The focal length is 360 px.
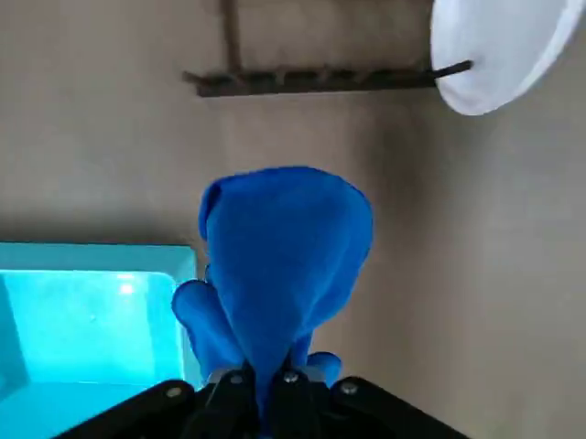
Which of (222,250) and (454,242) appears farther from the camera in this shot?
(454,242)

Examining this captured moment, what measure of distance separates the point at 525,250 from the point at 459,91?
23.9 cm

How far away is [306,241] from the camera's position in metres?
0.153

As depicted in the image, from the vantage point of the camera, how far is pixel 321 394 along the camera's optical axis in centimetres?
10.8

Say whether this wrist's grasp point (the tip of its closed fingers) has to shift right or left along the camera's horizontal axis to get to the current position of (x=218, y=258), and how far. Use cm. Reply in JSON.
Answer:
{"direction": "left", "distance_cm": 2.5}

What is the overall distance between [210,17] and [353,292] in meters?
0.370

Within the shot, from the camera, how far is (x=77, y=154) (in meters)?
0.427

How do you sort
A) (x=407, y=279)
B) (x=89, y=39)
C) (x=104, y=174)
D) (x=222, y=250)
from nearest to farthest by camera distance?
(x=222, y=250), (x=89, y=39), (x=104, y=174), (x=407, y=279)

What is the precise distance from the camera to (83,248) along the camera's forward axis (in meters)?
0.435

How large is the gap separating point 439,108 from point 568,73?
143 mm

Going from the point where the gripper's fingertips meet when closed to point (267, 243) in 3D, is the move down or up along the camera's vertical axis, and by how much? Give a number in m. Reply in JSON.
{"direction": "up", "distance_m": 0.045}

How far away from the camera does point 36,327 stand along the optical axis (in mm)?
498

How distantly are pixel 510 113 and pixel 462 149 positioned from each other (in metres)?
0.064

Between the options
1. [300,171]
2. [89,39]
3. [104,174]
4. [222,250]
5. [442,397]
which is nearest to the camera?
[222,250]

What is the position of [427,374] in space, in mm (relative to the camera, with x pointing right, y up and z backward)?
(192, -223, -510)

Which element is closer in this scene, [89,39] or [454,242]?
[89,39]

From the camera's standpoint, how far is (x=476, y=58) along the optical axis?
0.320m

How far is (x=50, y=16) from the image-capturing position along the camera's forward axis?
1.258 feet

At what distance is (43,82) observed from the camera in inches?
15.88

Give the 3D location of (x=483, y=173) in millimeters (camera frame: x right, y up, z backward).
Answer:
(228, 58, -425)

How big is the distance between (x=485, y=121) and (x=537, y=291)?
0.791 feet

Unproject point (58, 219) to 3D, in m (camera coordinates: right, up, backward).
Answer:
(-0.303, 0.001, -0.451)

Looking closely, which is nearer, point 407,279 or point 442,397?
point 407,279

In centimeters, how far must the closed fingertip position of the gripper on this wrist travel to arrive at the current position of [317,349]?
37.0

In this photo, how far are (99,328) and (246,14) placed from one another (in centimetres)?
45.2

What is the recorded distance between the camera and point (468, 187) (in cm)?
43.0

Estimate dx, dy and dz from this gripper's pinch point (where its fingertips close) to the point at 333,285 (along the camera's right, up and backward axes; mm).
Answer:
(26, 25, -5)
